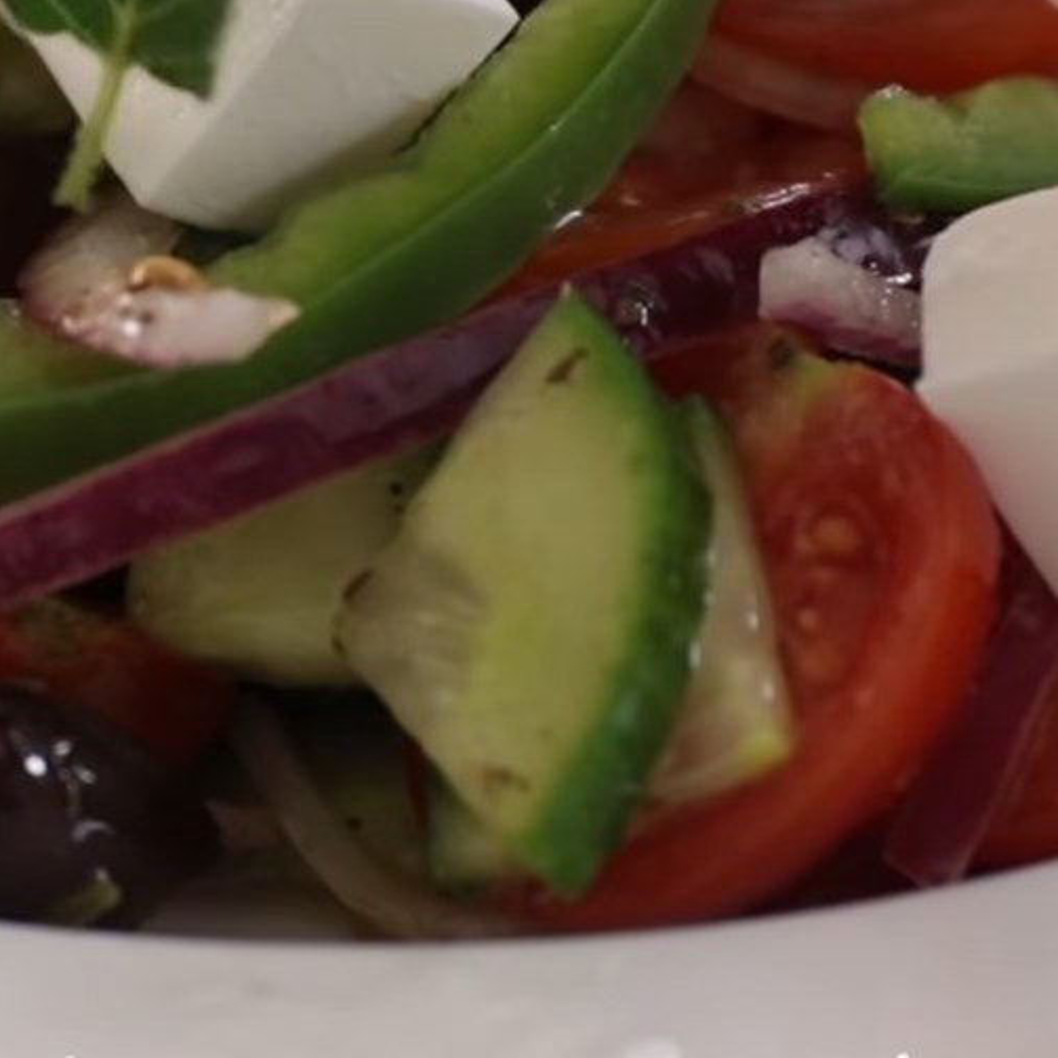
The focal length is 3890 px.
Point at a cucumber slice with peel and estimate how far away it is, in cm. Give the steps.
Location: (545, 598)
Edges: (516, 859), (579, 299)
Size in pixels = sqrt((579 - 516)^2 + (859 - 299)^2) = 564 px
Physical size: about 2.9 cm
Distance from the camera = focal length * physical size / size in pixels = 3890 * 2.9 / 564 = 20.0 cm
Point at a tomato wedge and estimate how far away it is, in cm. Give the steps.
Location: (838, 623)
Edges: (745, 909), (888, 379)
Size in pixels = sqrt((888 - 745)^2 + (909 - 379)^2) = 549 px
Physical size: about 2.9 cm
Distance from the camera = focal length * physical size / size in pixels = 3890 * 2.9 / 549 = 20.5 cm
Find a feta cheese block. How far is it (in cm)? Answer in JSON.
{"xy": [308, 43], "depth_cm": 21.5}
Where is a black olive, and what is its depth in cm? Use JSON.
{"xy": [17, 808], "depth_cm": 20.2}
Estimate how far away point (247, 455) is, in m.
0.207
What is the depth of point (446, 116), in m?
0.218
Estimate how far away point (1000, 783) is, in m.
0.205
